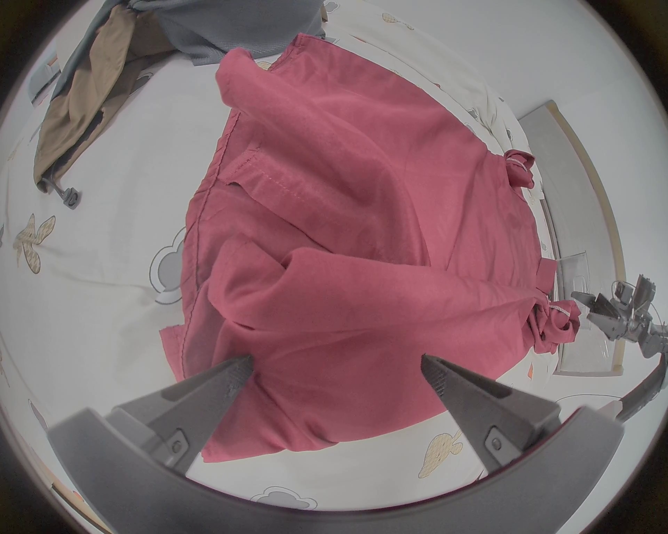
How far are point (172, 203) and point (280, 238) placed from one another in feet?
0.214

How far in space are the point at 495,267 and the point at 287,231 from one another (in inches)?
9.02

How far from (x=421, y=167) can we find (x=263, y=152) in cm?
13.0

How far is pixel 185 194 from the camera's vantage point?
0.078 meters

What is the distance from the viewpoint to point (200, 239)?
0.079 metres

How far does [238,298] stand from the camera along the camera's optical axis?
0.065 metres

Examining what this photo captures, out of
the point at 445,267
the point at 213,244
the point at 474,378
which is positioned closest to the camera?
the point at 474,378

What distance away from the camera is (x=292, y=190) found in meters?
0.096

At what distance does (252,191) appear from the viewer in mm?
92

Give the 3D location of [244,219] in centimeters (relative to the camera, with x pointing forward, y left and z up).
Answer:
(8.8, 4.8, 2.6)

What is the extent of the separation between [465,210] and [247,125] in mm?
205

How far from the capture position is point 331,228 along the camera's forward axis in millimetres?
101

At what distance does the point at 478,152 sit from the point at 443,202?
0.156 m

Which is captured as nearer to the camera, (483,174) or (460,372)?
(460,372)

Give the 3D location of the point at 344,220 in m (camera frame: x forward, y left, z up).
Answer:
(0.101, -0.006, 0.027)

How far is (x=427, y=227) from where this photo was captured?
0.131m

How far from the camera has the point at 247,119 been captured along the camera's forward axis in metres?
0.097

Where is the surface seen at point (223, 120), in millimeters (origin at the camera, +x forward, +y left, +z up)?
(91, 77, 103)

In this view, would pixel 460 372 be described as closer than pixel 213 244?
Yes

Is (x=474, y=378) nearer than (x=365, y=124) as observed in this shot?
Yes

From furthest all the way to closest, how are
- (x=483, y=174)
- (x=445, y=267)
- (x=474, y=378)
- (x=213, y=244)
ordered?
(x=483, y=174) → (x=445, y=267) → (x=213, y=244) → (x=474, y=378)

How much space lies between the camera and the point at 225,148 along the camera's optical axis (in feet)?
0.293

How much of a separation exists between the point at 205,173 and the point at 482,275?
24.1 centimetres
